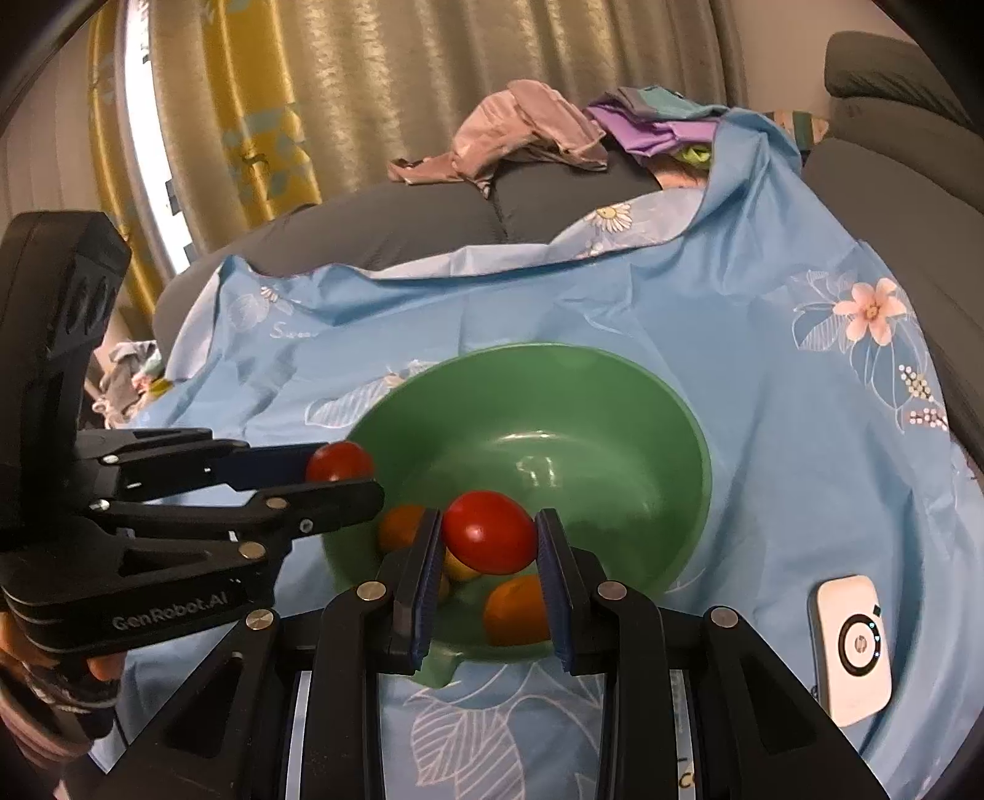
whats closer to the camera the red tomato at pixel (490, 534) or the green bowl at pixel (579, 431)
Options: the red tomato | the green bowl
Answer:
the red tomato
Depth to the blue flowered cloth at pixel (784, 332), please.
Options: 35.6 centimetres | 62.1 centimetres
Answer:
35.6 centimetres
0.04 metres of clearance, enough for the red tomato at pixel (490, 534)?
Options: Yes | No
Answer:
Yes
